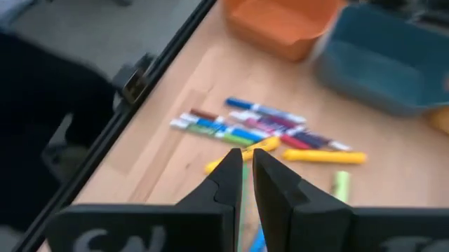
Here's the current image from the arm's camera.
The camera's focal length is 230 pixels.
The planar move that aligns the end effector with the pale green marker at pixel x=340, y=188 is 167 mm to the right and 158 mm down.
The separation between the fingertips and the yellow marker at pixel x=313, y=156 measures 283 mm.
To be level with the pale green marker at pixel x=340, y=188, the gripper must still advance 199 mm.
